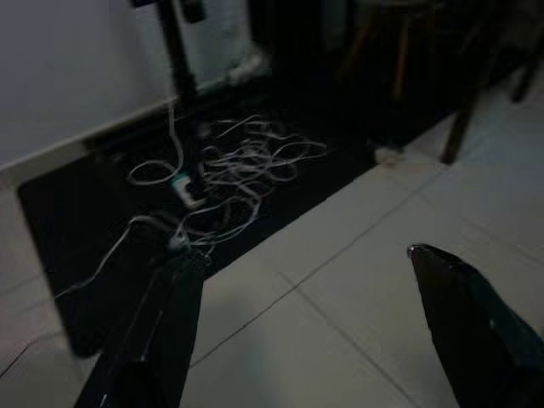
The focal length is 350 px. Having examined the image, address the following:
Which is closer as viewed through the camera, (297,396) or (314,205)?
(297,396)

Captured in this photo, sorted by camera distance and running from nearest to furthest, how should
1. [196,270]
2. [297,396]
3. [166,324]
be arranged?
1. [166,324]
2. [196,270]
3. [297,396]

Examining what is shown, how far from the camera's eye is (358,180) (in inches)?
47.97

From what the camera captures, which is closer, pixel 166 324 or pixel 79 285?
pixel 166 324

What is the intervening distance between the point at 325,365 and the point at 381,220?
0.47 m

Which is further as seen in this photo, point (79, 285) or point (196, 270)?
point (79, 285)

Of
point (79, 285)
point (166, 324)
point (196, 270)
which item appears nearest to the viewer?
point (166, 324)

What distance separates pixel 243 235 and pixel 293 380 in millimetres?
446

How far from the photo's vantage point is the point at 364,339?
85.6cm

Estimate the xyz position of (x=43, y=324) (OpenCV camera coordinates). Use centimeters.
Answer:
(-64.3, 32.1, 95.5)

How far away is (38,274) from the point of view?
1.06 meters

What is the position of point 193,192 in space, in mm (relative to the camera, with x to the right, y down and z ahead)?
(-285, -52, 1198)

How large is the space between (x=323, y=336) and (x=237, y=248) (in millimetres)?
360

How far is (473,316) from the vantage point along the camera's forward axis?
0.08 m

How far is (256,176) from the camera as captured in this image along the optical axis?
49.52 inches

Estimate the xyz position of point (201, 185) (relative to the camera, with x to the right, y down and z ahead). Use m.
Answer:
(-0.260, -0.077, 1.218)

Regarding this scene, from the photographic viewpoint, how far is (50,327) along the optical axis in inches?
37.14

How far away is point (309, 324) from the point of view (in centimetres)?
89.4

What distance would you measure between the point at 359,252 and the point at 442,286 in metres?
0.95

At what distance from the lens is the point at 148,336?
0.07 m

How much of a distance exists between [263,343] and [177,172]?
0.70m

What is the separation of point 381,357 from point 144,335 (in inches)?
34.23

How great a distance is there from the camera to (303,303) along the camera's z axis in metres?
0.93
